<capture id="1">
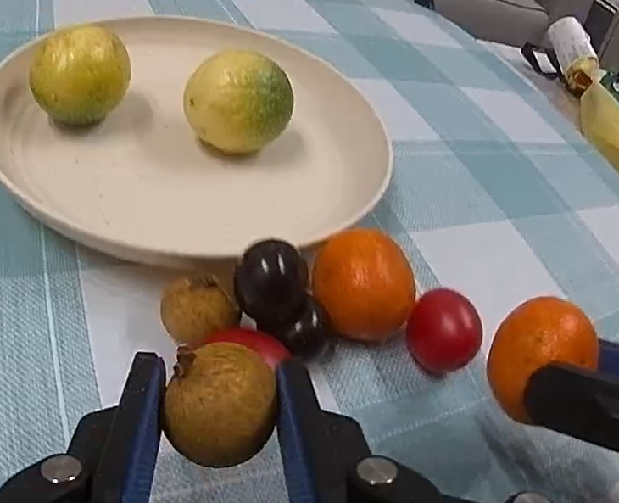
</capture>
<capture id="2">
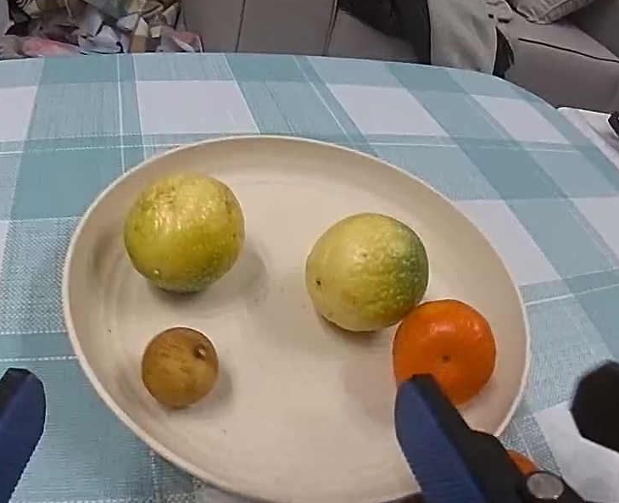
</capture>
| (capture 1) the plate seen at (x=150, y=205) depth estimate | 210 mm. |
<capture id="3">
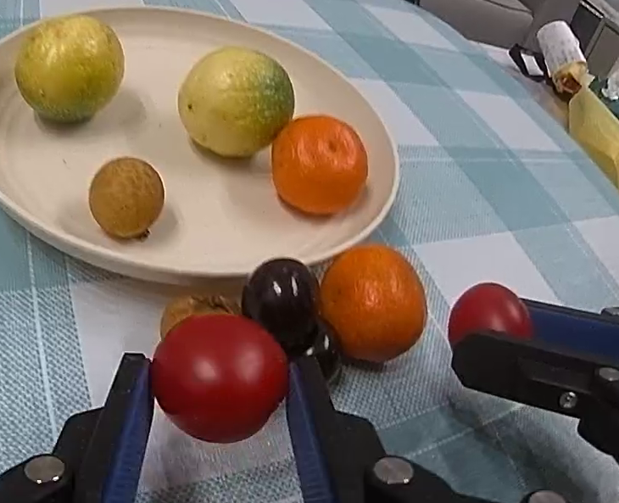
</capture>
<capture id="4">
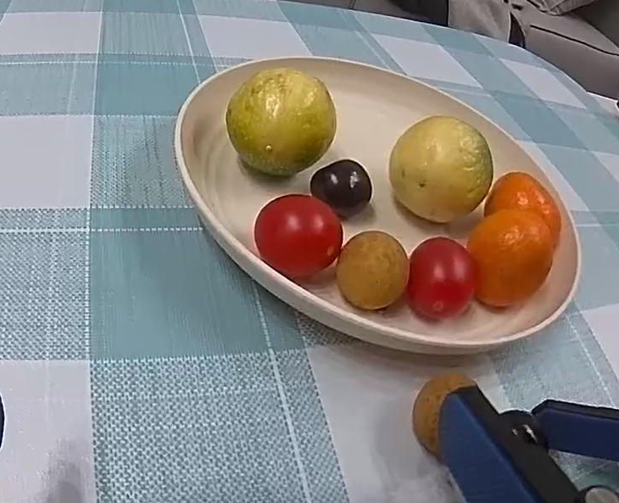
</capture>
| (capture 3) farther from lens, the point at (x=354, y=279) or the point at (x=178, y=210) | The point at (x=178, y=210). |
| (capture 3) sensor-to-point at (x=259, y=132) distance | 211 mm. |
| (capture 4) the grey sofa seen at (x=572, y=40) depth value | 1148 mm. |
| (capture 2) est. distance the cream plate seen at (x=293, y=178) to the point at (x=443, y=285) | 99 mm. |
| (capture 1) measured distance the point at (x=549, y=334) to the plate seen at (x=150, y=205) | 160 mm. |
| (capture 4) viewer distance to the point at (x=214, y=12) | 380 mm. |
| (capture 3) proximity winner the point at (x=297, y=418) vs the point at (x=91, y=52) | The point at (x=297, y=418). |
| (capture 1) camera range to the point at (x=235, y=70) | 216 mm. |
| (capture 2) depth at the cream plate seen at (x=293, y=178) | 282 mm. |
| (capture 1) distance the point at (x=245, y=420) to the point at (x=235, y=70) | 159 mm. |
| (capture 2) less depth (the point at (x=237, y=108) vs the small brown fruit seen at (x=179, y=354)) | The small brown fruit seen at (x=179, y=354). |
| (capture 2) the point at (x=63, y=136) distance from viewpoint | 290 mm. |
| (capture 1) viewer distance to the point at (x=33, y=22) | 304 mm. |
